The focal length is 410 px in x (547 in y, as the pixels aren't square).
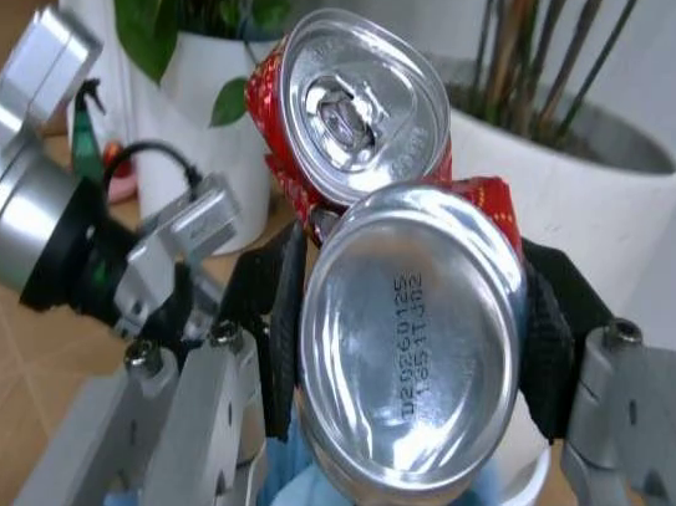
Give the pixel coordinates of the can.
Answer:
[384, 254]

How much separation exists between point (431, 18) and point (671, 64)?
0.506 m

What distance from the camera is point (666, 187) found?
0.393 m

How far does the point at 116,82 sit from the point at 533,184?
1.160m

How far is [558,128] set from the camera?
58.1 cm

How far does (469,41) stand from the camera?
0.939 m

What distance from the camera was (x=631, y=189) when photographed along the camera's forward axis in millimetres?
380

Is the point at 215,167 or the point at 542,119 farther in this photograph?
the point at 215,167

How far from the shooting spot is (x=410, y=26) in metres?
1.037

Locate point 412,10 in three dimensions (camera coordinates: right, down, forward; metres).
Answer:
(0.192, -0.468, 1.027)

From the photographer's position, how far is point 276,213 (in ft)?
3.999

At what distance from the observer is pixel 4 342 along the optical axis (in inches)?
29.60

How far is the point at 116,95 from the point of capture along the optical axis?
116.8 centimetres

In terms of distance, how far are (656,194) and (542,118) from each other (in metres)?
0.196

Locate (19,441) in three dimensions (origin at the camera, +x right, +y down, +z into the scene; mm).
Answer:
(-498, 222, 643)

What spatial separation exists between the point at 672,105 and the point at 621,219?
48.8 cm

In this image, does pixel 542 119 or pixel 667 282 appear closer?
pixel 542 119

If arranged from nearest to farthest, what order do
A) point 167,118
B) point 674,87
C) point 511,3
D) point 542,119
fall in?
1. point 511,3
2. point 542,119
3. point 674,87
4. point 167,118
